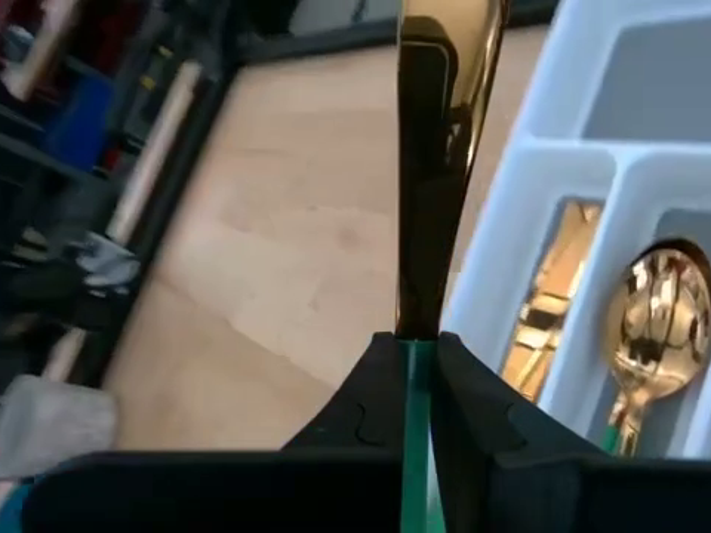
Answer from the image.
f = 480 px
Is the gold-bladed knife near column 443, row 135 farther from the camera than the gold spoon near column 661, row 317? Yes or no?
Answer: No
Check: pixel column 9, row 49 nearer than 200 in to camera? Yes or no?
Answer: Yes
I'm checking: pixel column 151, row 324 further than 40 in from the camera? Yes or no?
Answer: No
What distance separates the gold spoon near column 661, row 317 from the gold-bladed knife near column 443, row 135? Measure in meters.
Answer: About 0.172 m, straight-line.
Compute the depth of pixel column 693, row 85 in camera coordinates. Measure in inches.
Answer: It's 10.0 in away.
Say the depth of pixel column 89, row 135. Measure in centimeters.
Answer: About 246.5 cm.
